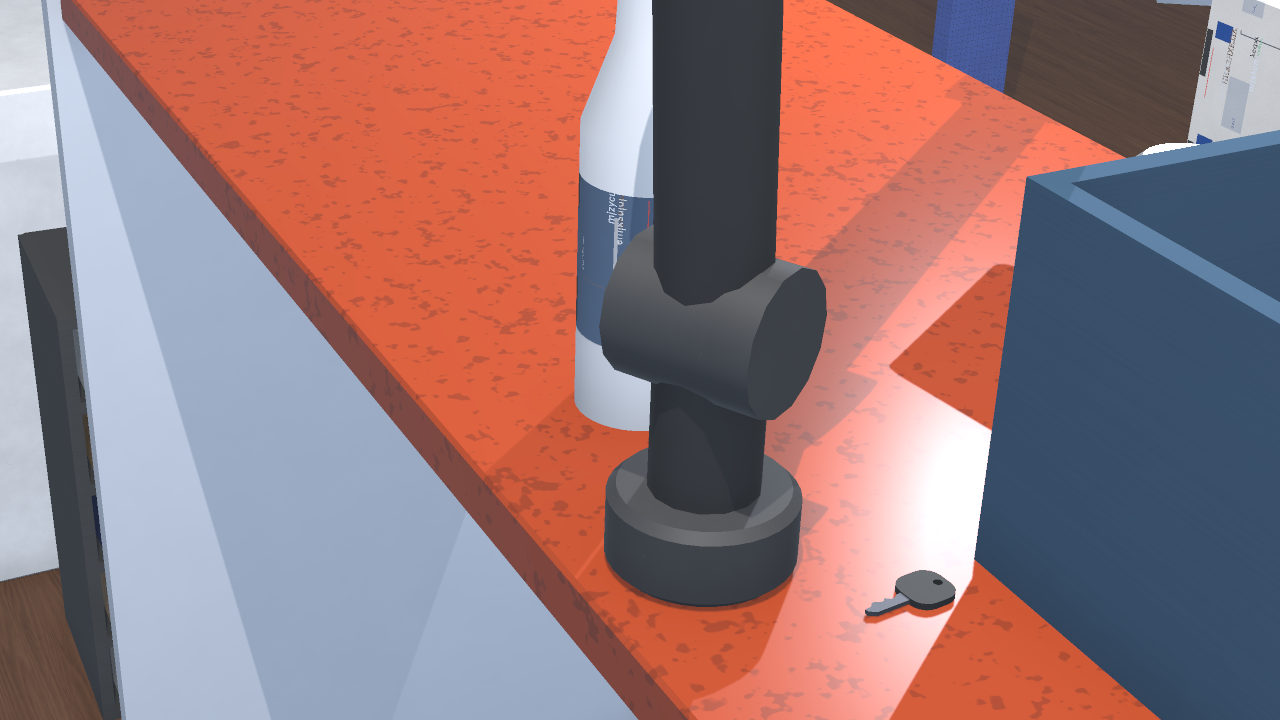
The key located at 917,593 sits 31 inches from the camera.
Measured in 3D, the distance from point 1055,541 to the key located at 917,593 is 2 inches.
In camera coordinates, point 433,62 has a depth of 52 inches.
